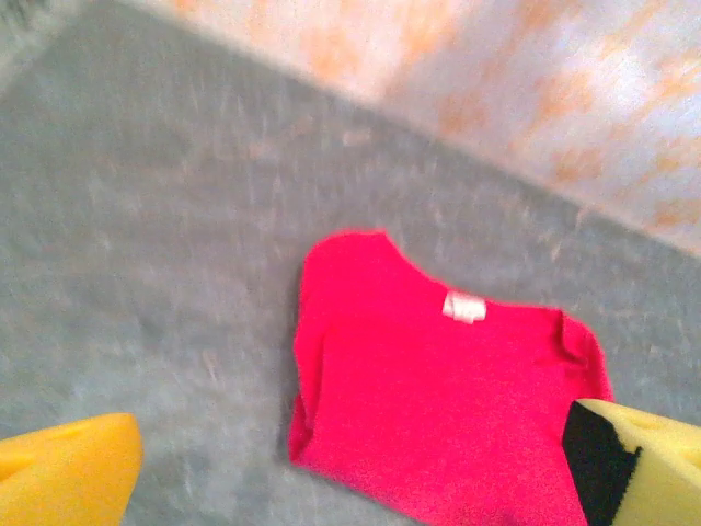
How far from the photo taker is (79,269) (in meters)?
0.291

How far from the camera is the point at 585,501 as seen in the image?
87mm

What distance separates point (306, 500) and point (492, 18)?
39.1 cm

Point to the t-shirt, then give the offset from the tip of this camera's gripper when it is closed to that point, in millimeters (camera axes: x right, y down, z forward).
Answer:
[438, 407], offset (61, 61, 194)

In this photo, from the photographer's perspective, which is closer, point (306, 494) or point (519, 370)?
point (306, 494)

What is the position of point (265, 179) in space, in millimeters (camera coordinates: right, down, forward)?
(-68, -73, 369)

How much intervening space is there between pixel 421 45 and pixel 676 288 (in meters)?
0.396

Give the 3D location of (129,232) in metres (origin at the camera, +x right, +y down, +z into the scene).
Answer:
(-0.157, -0.023, 0.313)

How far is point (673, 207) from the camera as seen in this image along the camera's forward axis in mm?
482

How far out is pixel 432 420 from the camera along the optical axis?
0.929 ft

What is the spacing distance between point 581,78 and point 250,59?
308 millimetres

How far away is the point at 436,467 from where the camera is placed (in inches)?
10.83

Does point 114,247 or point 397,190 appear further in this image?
point 397,190

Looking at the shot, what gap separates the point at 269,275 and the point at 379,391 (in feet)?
0.404

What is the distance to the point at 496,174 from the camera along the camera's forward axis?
18.40 inches

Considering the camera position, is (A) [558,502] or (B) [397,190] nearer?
(A) [558,502]

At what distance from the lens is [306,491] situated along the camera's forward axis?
27.9cm

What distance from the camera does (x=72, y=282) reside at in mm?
286
